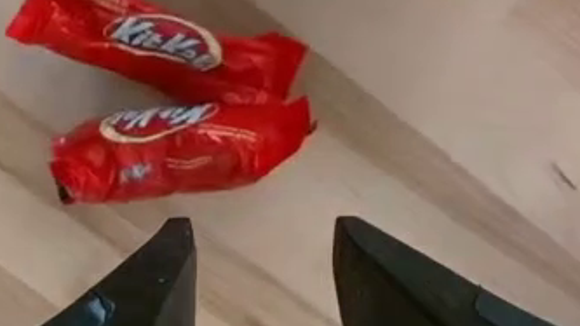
Which one's further back, the point at 469,307 or the point at 86,229?
(A) the point at 469,307
(B) the point at 86,229
Answer:
(B) the point at 86,229
the depth at the point at 396,161?
(A) 775 millimeters
(B) 201 millimeters
(C) 395 millimeters
(D) 1519 millimeters
Answer:
(B) 201 millimeters
please estimate depth for the point at 206,285
(A) 882 millimeters
(B) 208 millimeters
(C) 1816 millimeters
(D) 428 millimeters
Answer:
(B) 208 millimeters
Okay, the point at 577,304 versus the point at 72,23: which one's closer to the camera?
(A) the point at 577,304
(B) the point at 72,23
Answer:
(B) the point at 72,23
Depth estimate for the point at 185,30, please.
(A) 39 millimeters
(B) 342 millimeters
(C) 166 millimeters
(D) 80 millimeters
Answer:
(C) 166 millimeters
Taking depth into account, what's the distance between the point at 86,229 and the point at 72,23?
(A) 24 millimeters
(B) 35 millimeters
(C) 77 millimeters
(D) 52 millimeters
Answer:
(C) 77 millimeters
Between the point at 396,161 and the point at 577,304, what's the distance?
(A) 35 millimeters
(B) 86 millimeters
(C) 55 millimeters
(D) 22 millimeters
Answer:
(B) 86 millimeters
